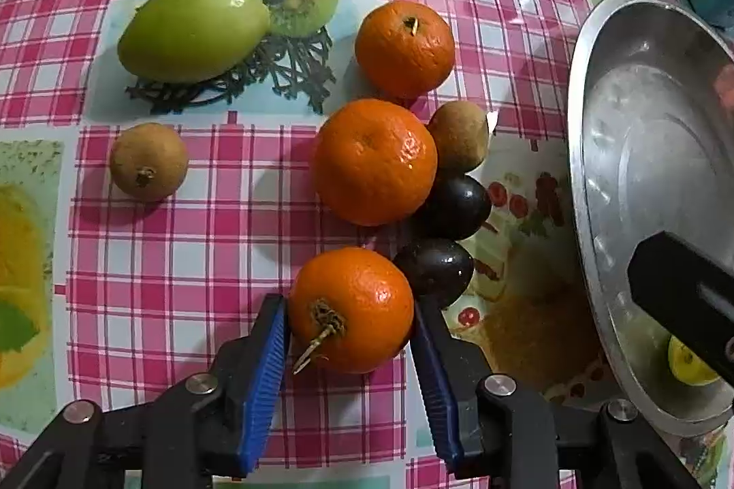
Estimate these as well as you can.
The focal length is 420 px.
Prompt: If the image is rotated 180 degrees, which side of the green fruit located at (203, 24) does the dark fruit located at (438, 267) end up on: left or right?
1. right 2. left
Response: 2

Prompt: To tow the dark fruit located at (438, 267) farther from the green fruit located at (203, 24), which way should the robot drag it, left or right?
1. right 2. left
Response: 1

